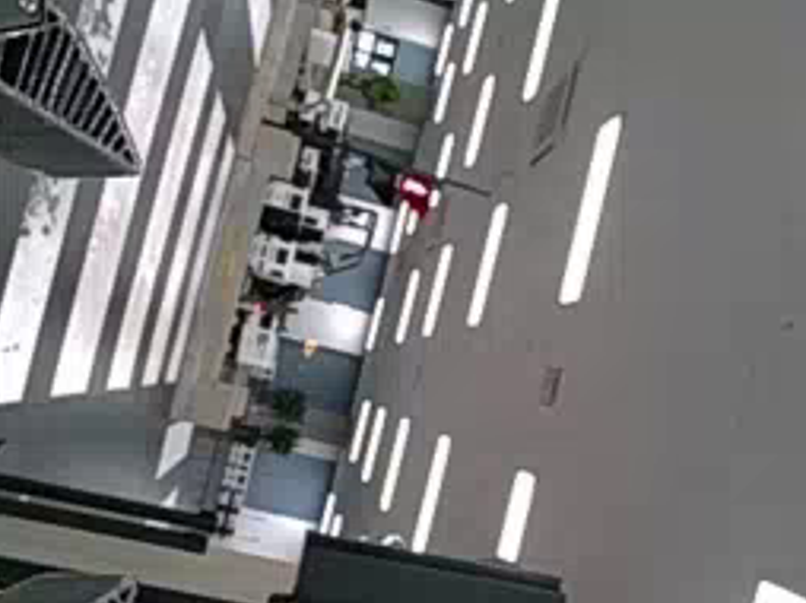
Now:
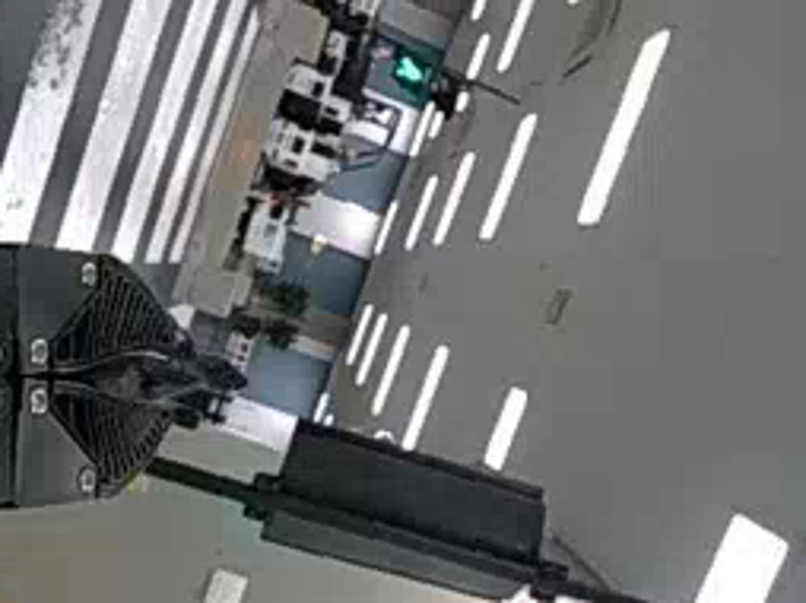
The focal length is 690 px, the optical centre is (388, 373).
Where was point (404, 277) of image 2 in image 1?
[398, 371]
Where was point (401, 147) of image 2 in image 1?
[381, 246]
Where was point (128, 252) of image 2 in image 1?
[124, 378]
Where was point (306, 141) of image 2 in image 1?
[289, 251]
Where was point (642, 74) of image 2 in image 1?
[602, 158]
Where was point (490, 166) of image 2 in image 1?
[468, 256]
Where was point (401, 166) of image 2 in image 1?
[383, 264]
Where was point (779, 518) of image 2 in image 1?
[803, 582]
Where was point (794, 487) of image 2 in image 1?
out of view
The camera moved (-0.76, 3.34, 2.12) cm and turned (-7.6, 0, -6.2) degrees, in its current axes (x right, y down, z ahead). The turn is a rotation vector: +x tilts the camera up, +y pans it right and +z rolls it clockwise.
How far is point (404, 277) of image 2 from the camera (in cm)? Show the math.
Same point in image 1: (398, 371)
Lens distortion: small
Without the rotation = (398, 371) rotated by (7.6, 0, 6.2) degrees = (403, 280)
Disparity in y = 280 - 277 = 3 px, too small to triangulate
Estimated depth ≈ 802.0 cm
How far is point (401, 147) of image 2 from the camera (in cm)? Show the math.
Same point in image 1: (381, 246)
Lens distortion: small
Without the rotation = (381, 246) rotated by (7.6, 0, 6.2) degrees = (400, 149)
Disparity in y = 149 - 147 = 2 px, too small to triangulate
Estimated depth ≈ 875.2 cm
